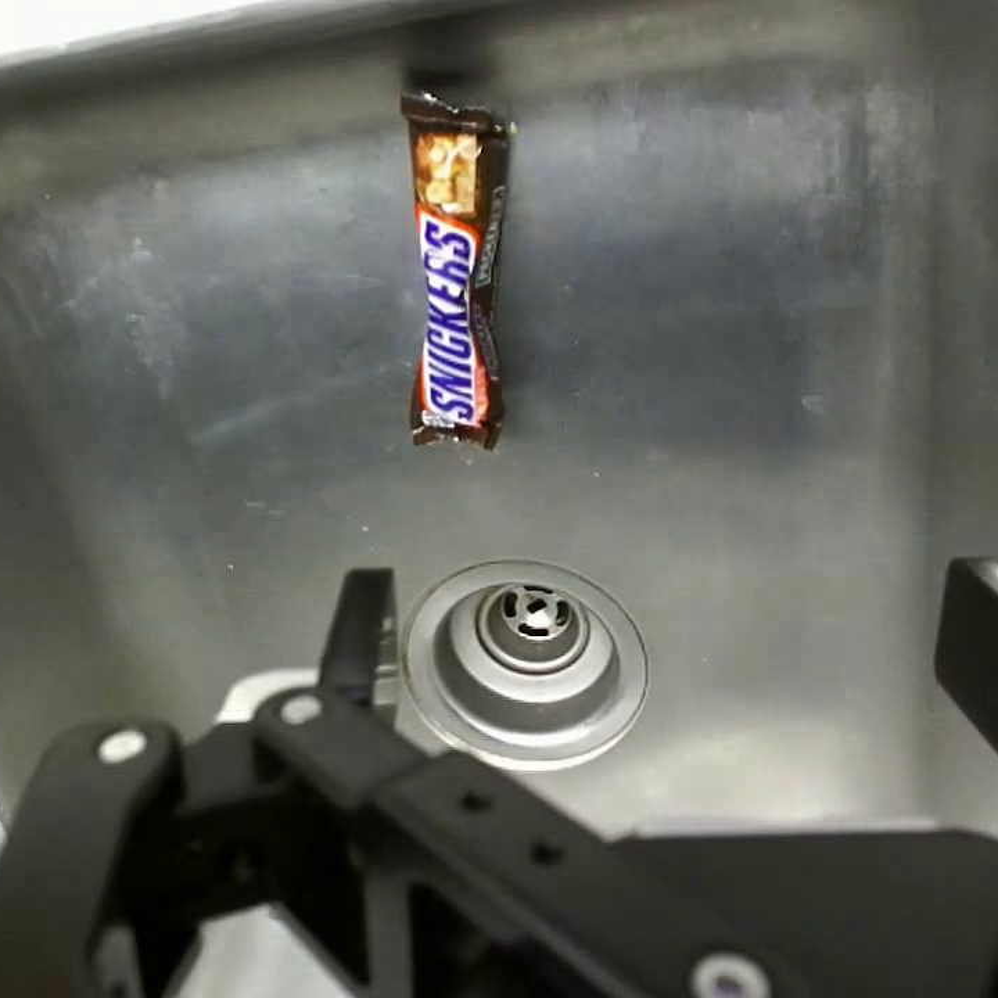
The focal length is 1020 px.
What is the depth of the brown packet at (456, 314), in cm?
37.0
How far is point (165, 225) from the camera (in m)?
0.38
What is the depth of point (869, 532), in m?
0.39
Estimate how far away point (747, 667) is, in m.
0.43
